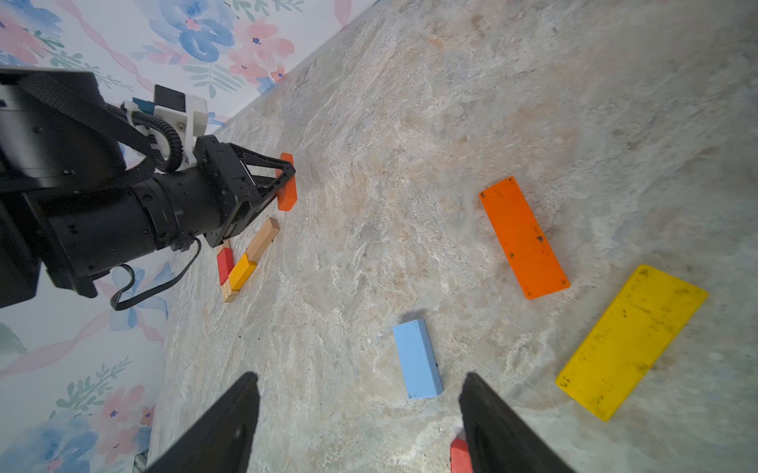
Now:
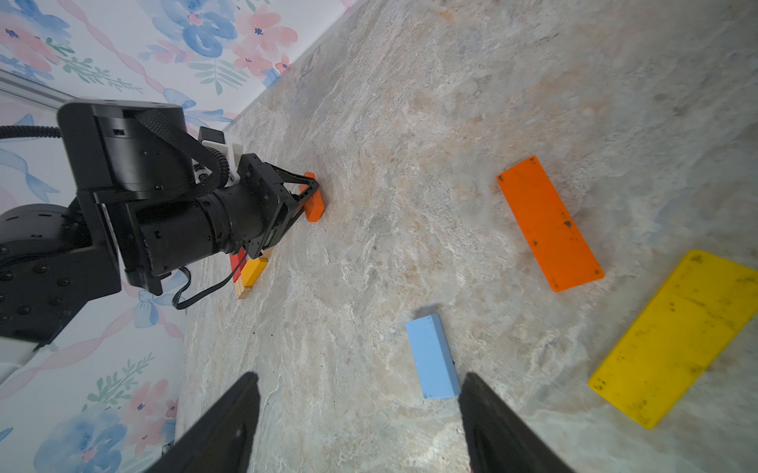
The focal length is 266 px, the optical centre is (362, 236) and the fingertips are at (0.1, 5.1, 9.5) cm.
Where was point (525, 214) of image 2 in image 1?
[503, 228]
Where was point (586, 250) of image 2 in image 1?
[555, 262]
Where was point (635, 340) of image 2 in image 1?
[594, 342]
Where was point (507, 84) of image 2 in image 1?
[489, 111]
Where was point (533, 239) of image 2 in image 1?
[510, 251]
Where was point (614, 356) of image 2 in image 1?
[577, 357]
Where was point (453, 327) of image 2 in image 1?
[437, 331]
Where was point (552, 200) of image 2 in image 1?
[527, 217]
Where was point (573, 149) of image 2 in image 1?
[545, 172]
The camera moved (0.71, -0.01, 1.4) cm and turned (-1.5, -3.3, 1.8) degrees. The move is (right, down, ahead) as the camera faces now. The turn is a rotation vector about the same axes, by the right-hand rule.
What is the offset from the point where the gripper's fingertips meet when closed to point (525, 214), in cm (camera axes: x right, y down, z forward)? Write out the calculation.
Match in image 1: (503, 228)
Lens distortion: small
With the camera's turn undone = (503, 228) rotated by (1.5, 3.3, -1.8) degrees = (523, 216)
Shift in x = 523 - 525 = -2 px, too small to triangulate
Depth ~ 19.6 cm
Right of the camera ~ 12.1 cm
Down from the camera ~ -1.5 cm
From the fingertips = (right, down, depth) - fingertips = (12.1, -1.5, 19.6) - (0.1, 5.1, 9.5) = (12.0, -6.6, 10.1) cm
Between the fingers? no
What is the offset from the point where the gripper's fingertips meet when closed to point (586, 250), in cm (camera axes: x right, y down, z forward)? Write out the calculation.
Match in image 1: (555, 262)
Lens distortion: small
With the camera's turn undone = (555, 262) rotated by (1.5, 3.3, -1.8) degrees = (580, 249)
Shift in x = 580 - 586 = -6 px, too small to triangulate
Depth ~ 17.1 cm
Right of the camera = (x - centre x) * depth / focal length = (586 - 362) * 17.1 / 266 = 14.4 cm
Down from the camera = (y - centre y) * depth / focal length = (250 - 236) * 17.1 / 266 = 0.9 cm
From the fingertips = (right, down, depth) - fingertips = (14.4, 0.9, 17.1) - (0.1, 5.1, 9.5) = (14.3, -4.2, 7.6) cm
Between the fingers? no
